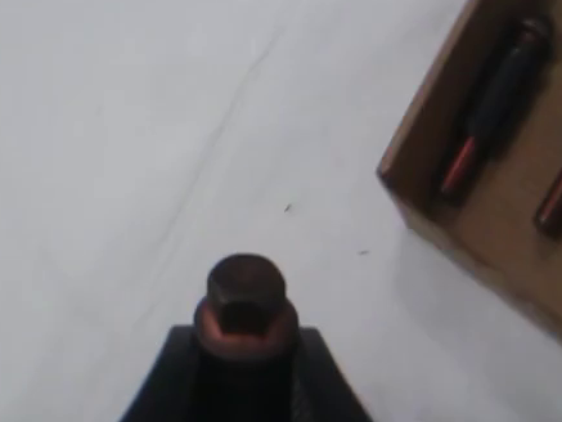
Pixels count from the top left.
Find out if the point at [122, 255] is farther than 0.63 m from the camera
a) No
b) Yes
a) No
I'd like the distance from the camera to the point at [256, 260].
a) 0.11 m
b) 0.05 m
a) 0.11 m
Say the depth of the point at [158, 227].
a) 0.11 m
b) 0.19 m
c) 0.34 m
c) 0.34 m
